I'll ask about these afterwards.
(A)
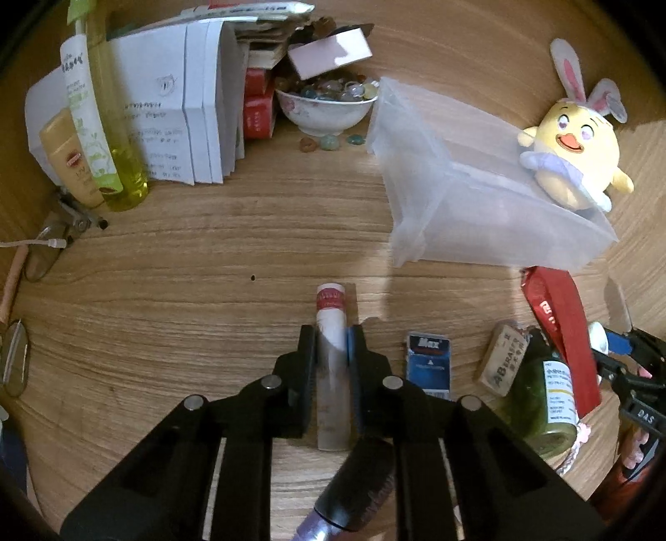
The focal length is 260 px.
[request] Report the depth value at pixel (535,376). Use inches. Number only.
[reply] 3.9
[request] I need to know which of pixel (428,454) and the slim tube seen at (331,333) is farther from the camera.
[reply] slim tube seen at (331,333)
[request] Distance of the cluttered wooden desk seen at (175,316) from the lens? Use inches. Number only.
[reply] 4.9
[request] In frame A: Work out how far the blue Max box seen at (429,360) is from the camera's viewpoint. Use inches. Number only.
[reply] 4.9
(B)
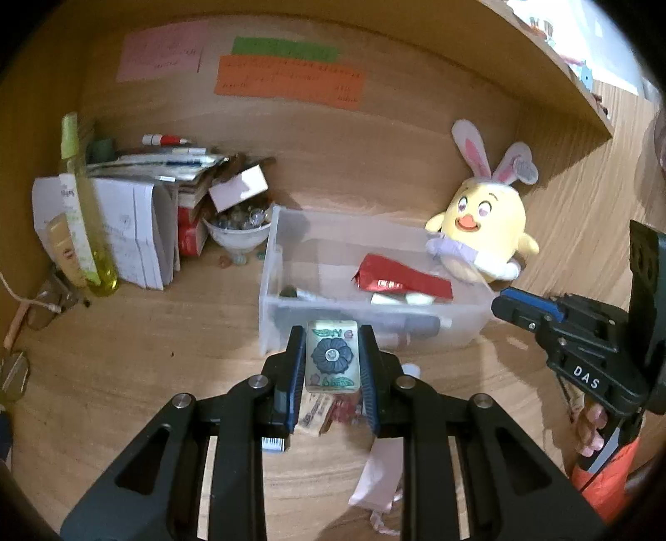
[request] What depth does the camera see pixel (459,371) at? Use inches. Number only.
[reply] 10.0
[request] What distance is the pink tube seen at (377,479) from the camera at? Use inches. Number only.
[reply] 5.7
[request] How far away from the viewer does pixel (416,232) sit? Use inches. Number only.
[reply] 14.0
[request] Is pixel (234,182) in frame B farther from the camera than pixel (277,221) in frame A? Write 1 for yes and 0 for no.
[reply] 1
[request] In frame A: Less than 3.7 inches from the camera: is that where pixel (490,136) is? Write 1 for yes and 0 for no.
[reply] 0
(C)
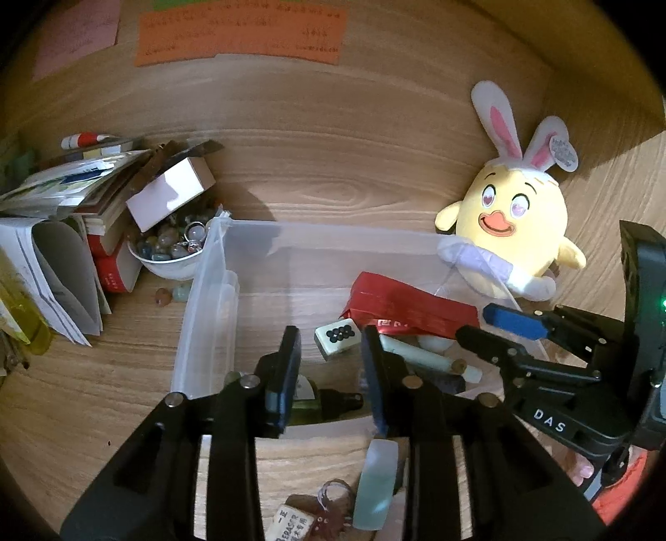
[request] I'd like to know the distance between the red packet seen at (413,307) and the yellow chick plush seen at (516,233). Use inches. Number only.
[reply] 5.8
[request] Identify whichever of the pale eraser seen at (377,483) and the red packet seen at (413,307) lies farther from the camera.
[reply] red packet
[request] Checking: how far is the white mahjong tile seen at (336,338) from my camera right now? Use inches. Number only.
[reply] 7.7
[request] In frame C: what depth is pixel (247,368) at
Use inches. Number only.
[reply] 7.2
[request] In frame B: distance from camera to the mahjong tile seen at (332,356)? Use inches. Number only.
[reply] 4.5
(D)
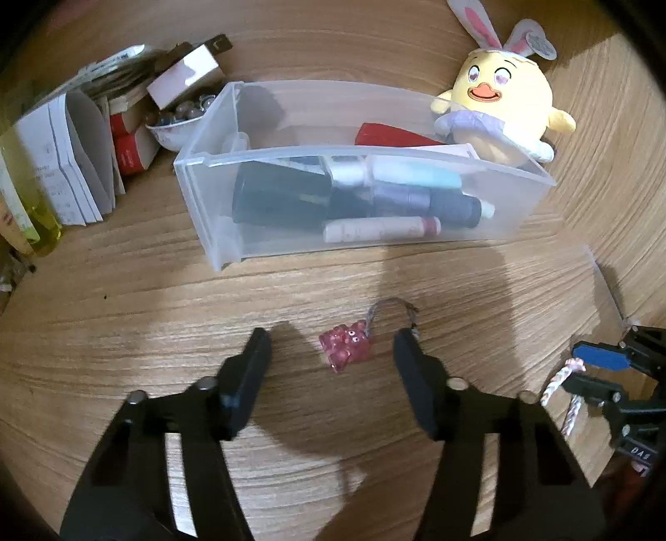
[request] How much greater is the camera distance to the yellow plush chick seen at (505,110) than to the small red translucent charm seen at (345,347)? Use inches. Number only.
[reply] 3.1
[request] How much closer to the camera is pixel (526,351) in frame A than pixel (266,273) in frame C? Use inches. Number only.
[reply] 4.5
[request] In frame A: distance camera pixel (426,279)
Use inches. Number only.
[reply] 6.5
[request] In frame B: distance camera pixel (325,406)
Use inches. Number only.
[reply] 7.4
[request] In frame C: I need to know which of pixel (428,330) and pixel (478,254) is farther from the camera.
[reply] pixel (478,254)
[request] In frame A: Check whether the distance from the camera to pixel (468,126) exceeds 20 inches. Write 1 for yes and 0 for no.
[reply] 0
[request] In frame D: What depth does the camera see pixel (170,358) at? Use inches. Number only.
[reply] 4.4
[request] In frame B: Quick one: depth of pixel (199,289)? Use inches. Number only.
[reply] 10.9
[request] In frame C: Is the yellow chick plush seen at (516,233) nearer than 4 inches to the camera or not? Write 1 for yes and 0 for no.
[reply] 0
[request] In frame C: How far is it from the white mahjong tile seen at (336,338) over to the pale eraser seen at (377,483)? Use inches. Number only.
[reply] 4.6
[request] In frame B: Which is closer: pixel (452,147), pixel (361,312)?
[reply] pixel (361,312)
